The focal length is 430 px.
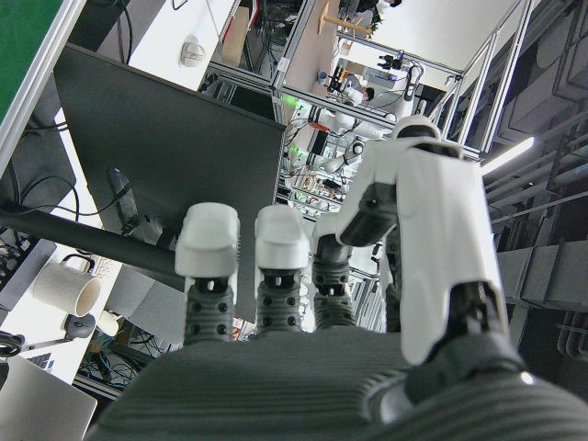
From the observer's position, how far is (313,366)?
179mm

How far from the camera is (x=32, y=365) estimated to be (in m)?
0.786

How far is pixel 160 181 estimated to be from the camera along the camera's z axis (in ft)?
2.020

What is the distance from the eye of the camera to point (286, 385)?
0.164m

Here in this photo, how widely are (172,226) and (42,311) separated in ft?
1.388

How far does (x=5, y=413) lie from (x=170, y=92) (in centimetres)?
67.1

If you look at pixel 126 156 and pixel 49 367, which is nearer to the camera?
pixel 126 156

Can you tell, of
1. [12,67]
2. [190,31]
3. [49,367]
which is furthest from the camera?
[190,31]

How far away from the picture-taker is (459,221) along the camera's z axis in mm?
143

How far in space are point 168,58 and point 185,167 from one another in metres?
0.574

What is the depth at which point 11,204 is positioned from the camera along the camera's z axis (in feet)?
2.171

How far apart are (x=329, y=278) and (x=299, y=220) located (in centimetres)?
4.4

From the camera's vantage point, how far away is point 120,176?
0.646 meters

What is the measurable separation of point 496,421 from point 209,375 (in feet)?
0.343

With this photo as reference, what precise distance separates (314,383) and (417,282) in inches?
2.96

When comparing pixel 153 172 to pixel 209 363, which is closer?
pixel 209 363

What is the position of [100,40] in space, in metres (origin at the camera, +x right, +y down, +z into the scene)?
(-0.305, -0.287, 0.666)

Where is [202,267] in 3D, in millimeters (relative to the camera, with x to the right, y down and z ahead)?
(-39, 19, 181)

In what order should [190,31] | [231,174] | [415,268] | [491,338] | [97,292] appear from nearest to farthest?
1. [491,338]
2. [415,268]
3. [231,174]
4. [97,292]
5. [190,31]

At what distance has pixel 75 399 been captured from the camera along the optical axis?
759 millimetres

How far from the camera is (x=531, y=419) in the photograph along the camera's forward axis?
12.4cm

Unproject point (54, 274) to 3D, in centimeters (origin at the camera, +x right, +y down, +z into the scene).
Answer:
(-46.4, 9.8, 82.0)

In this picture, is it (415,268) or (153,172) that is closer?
(415,268)
